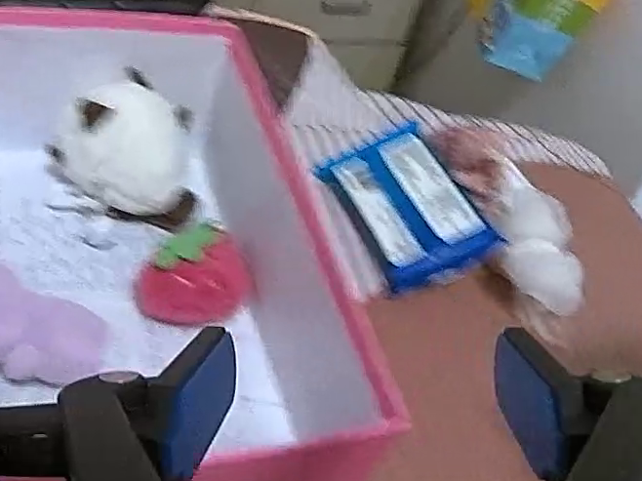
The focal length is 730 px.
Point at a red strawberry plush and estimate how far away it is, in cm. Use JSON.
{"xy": [194, 279], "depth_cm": 37.9}
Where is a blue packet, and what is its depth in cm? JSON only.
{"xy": [409, 206], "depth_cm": 49.3}
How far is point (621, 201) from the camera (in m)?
0.65
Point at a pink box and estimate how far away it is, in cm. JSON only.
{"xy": [341, 313], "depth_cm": 30.6}
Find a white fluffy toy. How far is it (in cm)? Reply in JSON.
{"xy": [536, 245], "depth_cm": 47.1}
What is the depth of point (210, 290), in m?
0.38
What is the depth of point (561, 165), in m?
0.66
